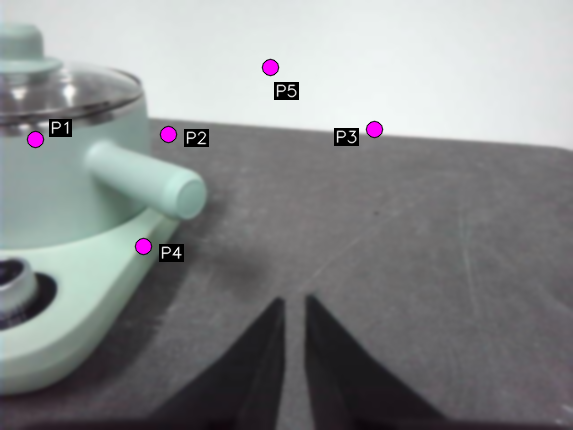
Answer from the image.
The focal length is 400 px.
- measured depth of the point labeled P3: 70cm
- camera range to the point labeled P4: 29cm
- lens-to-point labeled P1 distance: 25cm
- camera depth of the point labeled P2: 65cm
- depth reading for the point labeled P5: 67cm
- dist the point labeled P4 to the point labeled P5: 47cm
